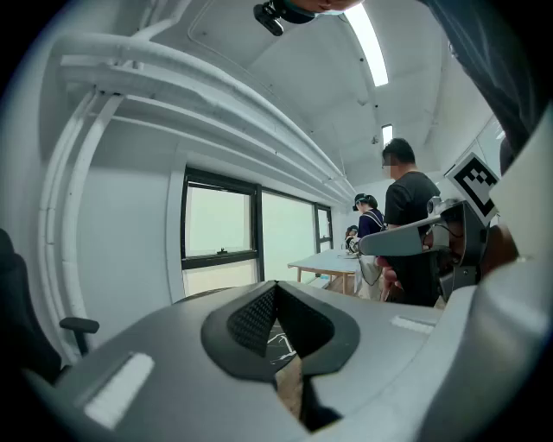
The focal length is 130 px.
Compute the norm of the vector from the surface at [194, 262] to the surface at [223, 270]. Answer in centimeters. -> 34 cm
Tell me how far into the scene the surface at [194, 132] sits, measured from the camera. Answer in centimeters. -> 87 cm
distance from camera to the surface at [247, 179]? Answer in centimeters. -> 152 cm
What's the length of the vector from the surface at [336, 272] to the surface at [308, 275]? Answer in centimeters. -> 144 cm
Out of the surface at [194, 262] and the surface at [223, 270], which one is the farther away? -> the surface at [223, 270]
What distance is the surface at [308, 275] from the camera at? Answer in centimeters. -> 244 cm
